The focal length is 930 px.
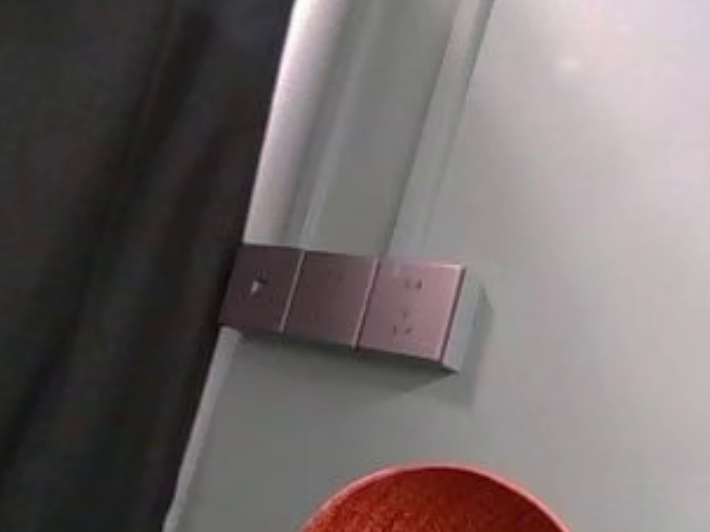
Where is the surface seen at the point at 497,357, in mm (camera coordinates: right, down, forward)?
(121, 77, 778)

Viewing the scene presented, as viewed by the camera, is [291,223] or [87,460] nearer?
[87,460]

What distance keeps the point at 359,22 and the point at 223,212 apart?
10.10 inches

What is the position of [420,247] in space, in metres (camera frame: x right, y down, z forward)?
(0.061, -0.017, 0.855)

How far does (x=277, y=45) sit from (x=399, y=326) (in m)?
0.374

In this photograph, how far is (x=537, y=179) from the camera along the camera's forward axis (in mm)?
810

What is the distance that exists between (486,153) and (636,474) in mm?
320

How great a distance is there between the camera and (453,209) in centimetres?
85.1

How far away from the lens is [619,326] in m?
0.728

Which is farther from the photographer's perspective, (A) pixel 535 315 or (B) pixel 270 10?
(B) pixel 270 10

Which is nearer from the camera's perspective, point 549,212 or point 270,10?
point 549,212

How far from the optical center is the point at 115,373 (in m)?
0.866

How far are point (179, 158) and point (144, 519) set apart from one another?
1.149ft

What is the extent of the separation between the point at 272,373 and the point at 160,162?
232mm

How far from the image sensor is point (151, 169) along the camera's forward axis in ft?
2.934

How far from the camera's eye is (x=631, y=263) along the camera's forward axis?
0.739 meters

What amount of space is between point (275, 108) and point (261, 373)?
28.1 cm

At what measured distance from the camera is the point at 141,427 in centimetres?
87.6

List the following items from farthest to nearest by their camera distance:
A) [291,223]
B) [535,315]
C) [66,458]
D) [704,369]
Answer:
[291,223] → [66,458] → [535,315] → [704,369]

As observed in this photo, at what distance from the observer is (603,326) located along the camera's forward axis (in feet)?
2.412

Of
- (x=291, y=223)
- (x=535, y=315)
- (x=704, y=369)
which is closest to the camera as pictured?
(x=704, y=369)

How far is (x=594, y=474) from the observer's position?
0.703 m

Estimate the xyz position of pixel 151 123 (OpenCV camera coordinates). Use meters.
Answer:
(-0.196, -0.137, 0.894)
